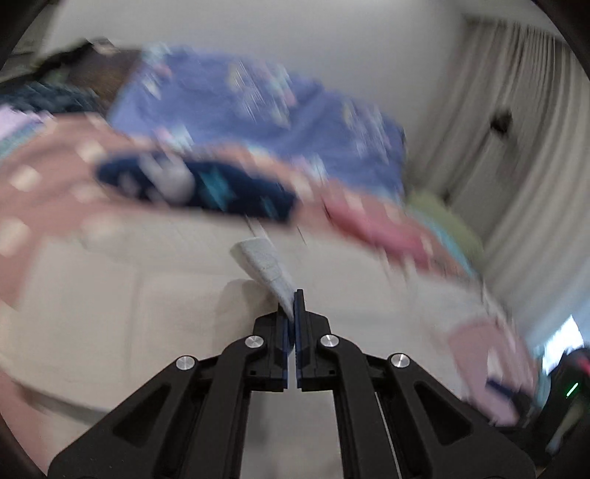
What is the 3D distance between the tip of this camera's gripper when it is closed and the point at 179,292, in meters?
0.13

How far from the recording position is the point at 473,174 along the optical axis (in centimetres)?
97.9

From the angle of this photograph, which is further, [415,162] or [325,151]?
[415,162]

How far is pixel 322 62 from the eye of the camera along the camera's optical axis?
0.94 meters

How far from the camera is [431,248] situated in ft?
2.48

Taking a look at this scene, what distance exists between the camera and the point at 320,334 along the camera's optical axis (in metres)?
0.08

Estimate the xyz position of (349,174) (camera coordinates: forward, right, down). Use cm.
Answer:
(106.0, 28.2, -31.8)

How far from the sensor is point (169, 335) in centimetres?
16.0

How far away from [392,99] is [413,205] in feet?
2.36

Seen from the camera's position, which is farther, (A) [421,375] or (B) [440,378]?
(B) [440,378]

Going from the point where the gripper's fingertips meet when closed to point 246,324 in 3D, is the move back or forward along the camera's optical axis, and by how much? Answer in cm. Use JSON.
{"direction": "forward", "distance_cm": 7.4}

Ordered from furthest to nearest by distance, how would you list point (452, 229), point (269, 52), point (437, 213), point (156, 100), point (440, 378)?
point (437, 213) > point (452, 229) > point (269, 52) > point (156, 100) > point (440, 378)

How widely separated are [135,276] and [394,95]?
1607 millimetres

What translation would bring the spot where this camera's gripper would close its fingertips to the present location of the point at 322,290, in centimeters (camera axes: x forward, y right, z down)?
(15.2, 3.9, 3.1)

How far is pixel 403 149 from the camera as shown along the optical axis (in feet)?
3.93

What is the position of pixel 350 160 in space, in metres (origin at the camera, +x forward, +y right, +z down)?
(1.063, 0.290, -0.390)

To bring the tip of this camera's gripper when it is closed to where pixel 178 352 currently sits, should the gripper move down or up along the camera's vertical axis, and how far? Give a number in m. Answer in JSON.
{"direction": "down", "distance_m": 0.058}

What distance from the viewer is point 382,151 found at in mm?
1132

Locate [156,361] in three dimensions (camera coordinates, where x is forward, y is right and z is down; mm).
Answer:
(136, -107, 97)

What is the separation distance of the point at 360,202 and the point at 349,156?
0.44 meters

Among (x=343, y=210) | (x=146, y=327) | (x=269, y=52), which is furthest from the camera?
(x=269, y=52)

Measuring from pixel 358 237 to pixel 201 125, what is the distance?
75.3cm

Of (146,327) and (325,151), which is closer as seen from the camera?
(146,327)

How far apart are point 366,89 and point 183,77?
39.84 inches

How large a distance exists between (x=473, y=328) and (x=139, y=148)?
2.985ft

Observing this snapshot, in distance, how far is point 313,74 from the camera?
971 millimetres

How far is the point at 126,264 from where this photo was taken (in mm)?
192
